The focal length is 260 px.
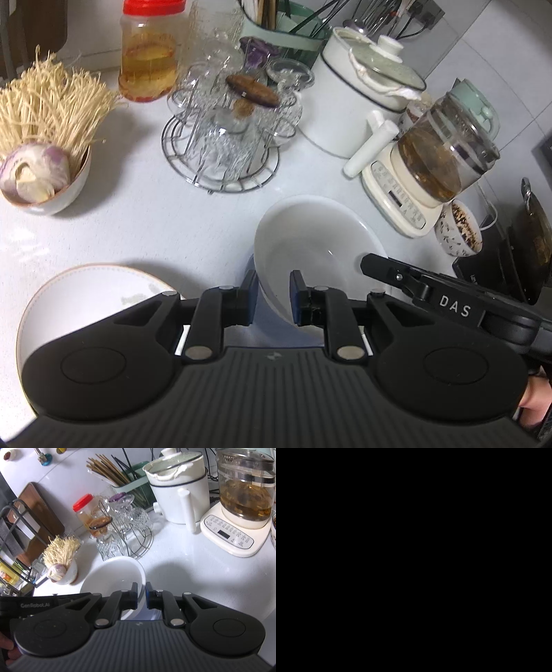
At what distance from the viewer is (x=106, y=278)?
17.6cm

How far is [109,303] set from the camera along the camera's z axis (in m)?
0.187

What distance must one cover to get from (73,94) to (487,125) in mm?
582

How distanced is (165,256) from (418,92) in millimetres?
389

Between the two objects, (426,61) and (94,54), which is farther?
(426,61)

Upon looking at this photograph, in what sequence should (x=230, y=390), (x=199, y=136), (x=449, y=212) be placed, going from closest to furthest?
(x=230, y=390) < (x=199, y=136) < (x=449, y=212)

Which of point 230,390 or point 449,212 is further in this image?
point 449,212

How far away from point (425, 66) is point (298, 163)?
764 millimetres

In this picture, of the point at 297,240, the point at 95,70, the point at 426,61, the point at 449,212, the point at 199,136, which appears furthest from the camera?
the point at 426,61

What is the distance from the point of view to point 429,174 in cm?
37.3

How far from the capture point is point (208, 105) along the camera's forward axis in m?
0.247

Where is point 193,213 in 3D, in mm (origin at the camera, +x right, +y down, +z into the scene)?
(-93, -3, 284)

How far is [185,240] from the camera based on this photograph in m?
0.265

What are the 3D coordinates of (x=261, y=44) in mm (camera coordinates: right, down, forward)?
(-18, -227, 287)

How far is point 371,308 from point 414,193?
1.258 feet

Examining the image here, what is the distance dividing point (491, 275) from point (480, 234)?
144 millimetres

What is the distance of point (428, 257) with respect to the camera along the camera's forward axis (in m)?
0.408

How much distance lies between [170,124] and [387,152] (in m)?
0.380

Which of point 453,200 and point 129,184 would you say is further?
point 453,200

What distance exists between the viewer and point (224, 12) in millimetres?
285

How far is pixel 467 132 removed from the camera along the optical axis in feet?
0.966

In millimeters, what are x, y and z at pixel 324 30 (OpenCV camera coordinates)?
(90, -341, 376)

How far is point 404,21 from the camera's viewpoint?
0.476 m
